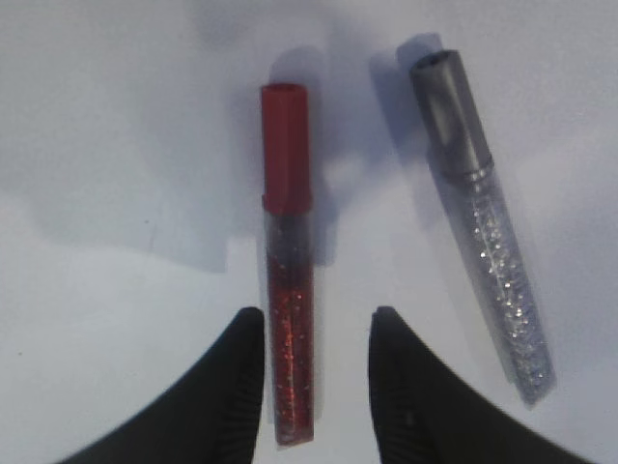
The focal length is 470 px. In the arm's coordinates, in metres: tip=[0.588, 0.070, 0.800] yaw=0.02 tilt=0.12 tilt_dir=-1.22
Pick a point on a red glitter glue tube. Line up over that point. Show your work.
Red glitter glue tube: pixel (288, 272)
Where the gripper would land: (314, 285)
Gap right in the picture ≈ -0.008 m
Gap up in the picture ≈ 0.006 m
Picture right, in the arm's axes = (cos(yaw), sin(yaw)) = (cos(0.02), sin(0.02)) = (1.000, 0.020)
Picture up, in the arm's axes = (-sin(yaw), cos(yaw)) = (-0.020, 1.000)
Move = gap right × picture right + gap up × picture up = -0.008 × (1.000, 0.020) + 0.006 × (-0.020, 1.000) = (-0.008, 0.006) m
Goal = tip + move = (0.588, 0.070) + (-0.008, 0.006) = (0.580, 0.076) m
Length of the move = √((-0.008)² + 0.006²) = 0.010 m
Lined up before moving (within 0.02 m)? 0.010 < 0.02, so yes
